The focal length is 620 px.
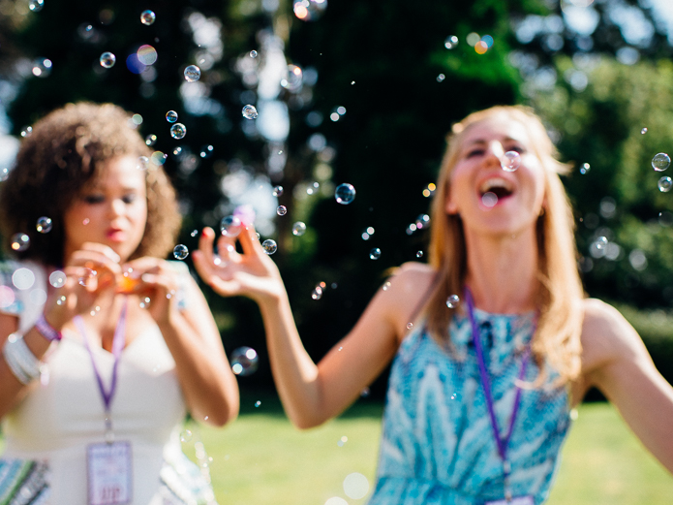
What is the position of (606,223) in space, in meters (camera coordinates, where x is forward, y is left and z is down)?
(13.17, -5.53, -0.59)

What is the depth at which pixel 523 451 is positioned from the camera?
1.46 meters

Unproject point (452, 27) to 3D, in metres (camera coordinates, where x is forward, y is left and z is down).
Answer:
(9.41, -1.71, -3.32)

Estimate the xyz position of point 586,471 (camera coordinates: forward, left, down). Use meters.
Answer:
(6.11, -2.40, 2.11)

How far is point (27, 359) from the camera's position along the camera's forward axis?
1.49 m

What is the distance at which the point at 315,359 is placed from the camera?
9916 millimetres

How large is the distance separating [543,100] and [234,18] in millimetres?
7359

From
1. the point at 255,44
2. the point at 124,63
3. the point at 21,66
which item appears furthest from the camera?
the point at 21,66

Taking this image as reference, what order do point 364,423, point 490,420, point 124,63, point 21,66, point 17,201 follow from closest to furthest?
1. point 490,420
2. point 17,201
3. point 364,423
4. point 124,63
5. point 21,66

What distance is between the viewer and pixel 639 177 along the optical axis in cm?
1381

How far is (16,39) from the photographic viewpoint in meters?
12.0

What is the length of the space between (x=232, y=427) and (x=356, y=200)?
420 cm

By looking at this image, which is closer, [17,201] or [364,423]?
[17,201]

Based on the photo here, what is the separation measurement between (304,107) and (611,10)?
12796mm

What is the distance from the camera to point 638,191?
1399 centimetres

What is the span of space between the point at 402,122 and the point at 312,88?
234 cm

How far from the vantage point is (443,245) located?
1832 millimetres

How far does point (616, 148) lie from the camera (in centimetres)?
1293

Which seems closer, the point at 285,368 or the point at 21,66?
the point at 285,368

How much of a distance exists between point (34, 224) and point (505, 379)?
135cm

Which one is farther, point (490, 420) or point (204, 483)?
point (204, 483)

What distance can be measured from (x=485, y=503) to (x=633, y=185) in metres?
13.4

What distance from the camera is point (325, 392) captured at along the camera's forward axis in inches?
66.2
